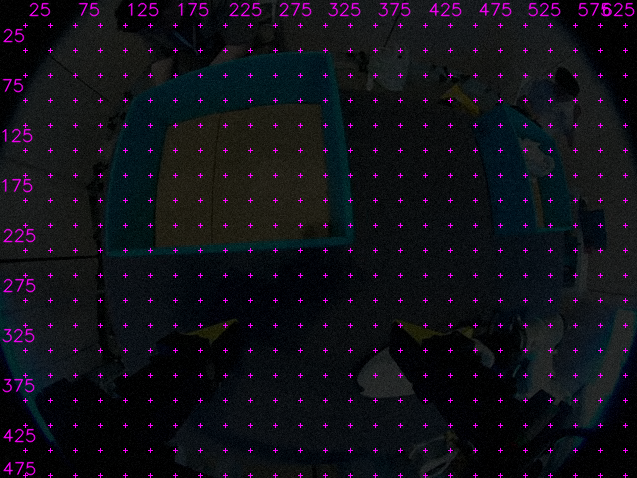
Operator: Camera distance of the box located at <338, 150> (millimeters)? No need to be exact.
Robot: 228 mm.
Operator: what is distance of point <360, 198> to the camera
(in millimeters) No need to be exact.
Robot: 367 mm.
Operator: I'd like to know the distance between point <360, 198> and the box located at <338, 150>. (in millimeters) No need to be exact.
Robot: 152 mm.
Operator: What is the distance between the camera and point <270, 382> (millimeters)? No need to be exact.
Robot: 355 mm.
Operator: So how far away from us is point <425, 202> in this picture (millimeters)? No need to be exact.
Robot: 375 mm.
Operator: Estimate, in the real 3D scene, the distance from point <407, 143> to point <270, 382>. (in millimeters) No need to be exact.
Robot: 568 mm.
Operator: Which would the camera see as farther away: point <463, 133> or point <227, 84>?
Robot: Point <463, 133>.
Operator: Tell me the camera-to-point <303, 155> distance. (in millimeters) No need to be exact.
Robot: 357 mm.
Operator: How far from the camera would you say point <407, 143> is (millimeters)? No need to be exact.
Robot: 374 mm.
